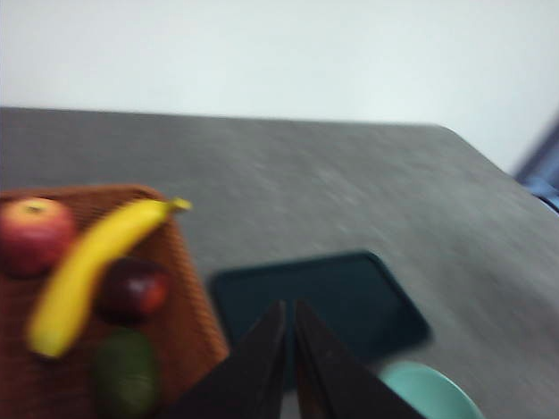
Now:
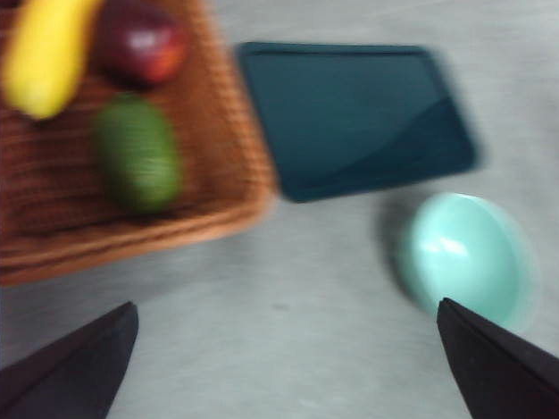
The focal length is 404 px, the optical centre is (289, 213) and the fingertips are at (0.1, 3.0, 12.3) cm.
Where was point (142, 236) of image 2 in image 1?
out of view
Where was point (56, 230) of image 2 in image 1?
out of view
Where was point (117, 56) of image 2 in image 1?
[117, 301]
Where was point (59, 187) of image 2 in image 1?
[58, 415]
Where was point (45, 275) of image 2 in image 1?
out of view
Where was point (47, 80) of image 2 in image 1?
[62, 327]
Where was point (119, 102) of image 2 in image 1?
[116, 334]
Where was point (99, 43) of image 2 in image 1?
[104, 293]
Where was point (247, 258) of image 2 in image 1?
out of view
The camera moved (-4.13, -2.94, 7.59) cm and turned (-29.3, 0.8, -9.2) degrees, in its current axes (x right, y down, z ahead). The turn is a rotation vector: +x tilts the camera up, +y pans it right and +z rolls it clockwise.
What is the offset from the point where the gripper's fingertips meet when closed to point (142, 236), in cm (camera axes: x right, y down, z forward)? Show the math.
In image 1: out of view, so can't triangulate
Depth ≈ 24.2 cm
Right of the camera = (x − centre x) × depth ÷ focal length = (142 − 289) × 24.2 ÷ 404 = -8.8 cm
Down from the camera = (y − centre y) × depth ÷ focal length = (236 − 213) × 24.2 ÷ 404 = 1.4 cm
From the fingertips = (right, down, depth) − fingertips = (-8.8, 1.4, 24.2) − (0.1, 3.0, 12.3) = (-8.9, -1.6, 11.9) cm
Between the fingers? no
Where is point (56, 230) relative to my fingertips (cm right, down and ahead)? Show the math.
In image 1: out of view, so can't triangulate
Depth ≈ 26.9 cm
Right of the camera = (x − centre x) × depth ÷ focal length = (56 − 289) × 26.9 ÷ 404 = -15.5 cm
Down from the camera = (y − centre y) × depth ÷ focal length = (230 − 213) × 26.9 ÷ 404 = 1.1 cm
From the fingertips = (right, down, depth) − fingertips = (-15.5, 1.1, 26.9) − (0.1, 3.0, 12.3) = (-15.6, -1.9, 14.6) cm
Between the fingers? no
